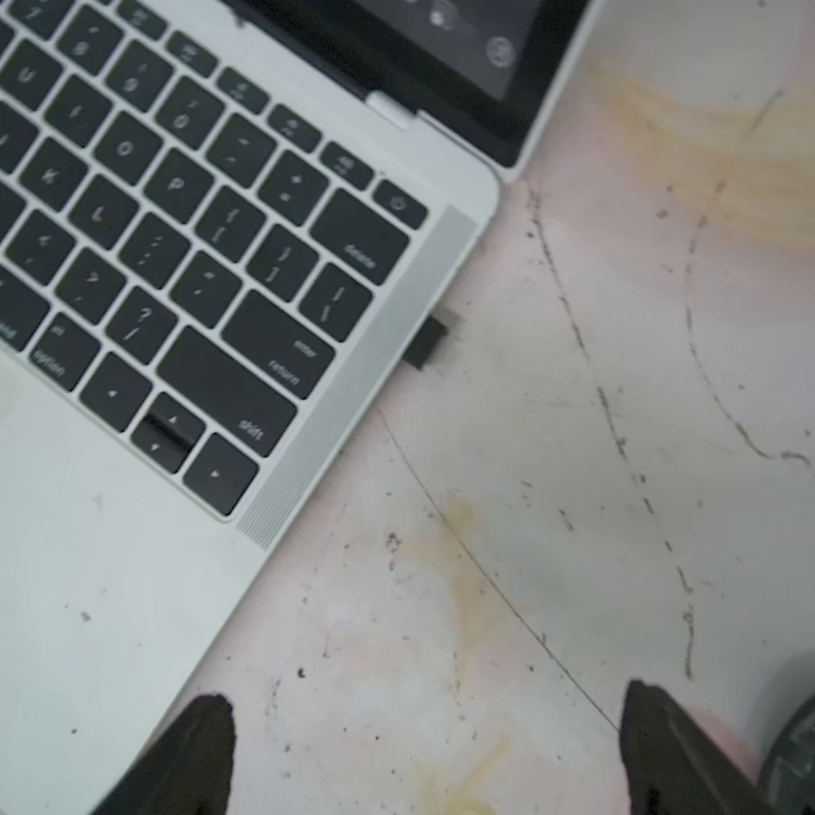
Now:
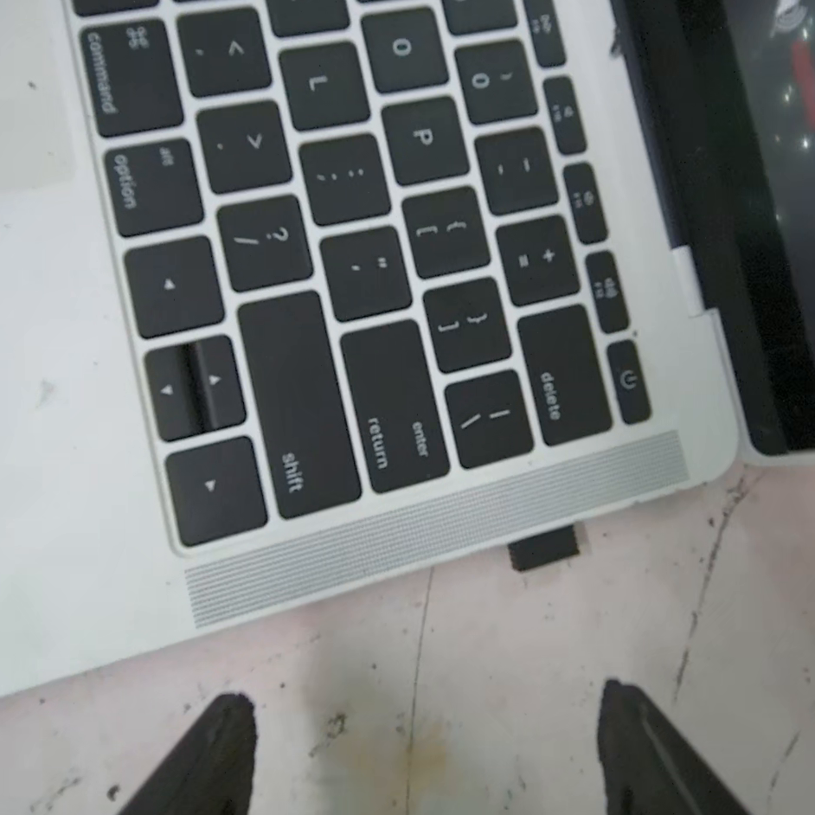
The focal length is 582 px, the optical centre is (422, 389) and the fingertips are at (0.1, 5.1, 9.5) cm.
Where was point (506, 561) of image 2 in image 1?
[413, 369]
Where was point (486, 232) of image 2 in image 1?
[251, 201]
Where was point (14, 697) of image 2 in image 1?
[206, 667]
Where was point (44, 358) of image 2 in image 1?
[82, 487]
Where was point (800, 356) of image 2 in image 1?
[472, 91]
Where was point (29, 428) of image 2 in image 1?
[104, 527]
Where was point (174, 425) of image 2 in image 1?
[172, 461]
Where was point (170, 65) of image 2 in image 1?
[20, 282]
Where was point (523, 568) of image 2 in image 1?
[422, 365]
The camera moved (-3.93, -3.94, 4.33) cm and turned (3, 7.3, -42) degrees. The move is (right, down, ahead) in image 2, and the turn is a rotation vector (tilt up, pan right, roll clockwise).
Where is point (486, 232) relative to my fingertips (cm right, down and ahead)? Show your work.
Same point in image 1: (251, 201)
Lens distortion: small
Without the rotation = (251, 201) rotated by (-3, -7.3, 42) degrees = (342, 135)
Disparity in x = 342 - 486 = -144 px
Pixels from centre = 342 - 422 = -80 px
Depth = (focal length * move right - pixels from centre * move ahead) / disparity = (582 * (-3.93) - (-80) * 4.33) / (-144) = (-2287.26 - (-346.4)) / (-144) = -1940.86 / (-144) = 13.5 cm
Right of the camera ≈ 1.5 cm
Down from the camera ≈ -3.4 cm
From the fingertips = (right, down, depth) - fingertips = (1.5, -3.4, 13.5) - (0.1, 5.1, 9.5) = (1.4, -8.5, 4.0) cm
Between the fingers? no
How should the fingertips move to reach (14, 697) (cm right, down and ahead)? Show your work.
Same point in image 1: (206, 667)
Lens distortion: small
Without the rotation = (206, 667) rotated by (-3, -7.3, 42) degrees = (-41, 459)
Disparity in y = 459 - 697 = -238 px
Pixels from centre = 459 - 389 = 70 px
Depth = (focal length * move down - pixels from centre * move ahead) / disparity = (582 * (-3.94) - 70 * 4.33) / (-238) = (-2293.08 - 303.1) / (-238) = -2596.18 / (-238) = 10.9 cm
Right of the camera ≈ -7.7 cm
Down from the camera ≈ 5.4 cm
From the fingertips = (right, down, depth) - fingertips = (-7.7, 5.4, 10.9) - (0.1, 5.1, 9.5) = (-7.8, 0.3, 1.4) cm
Between the fingers? no
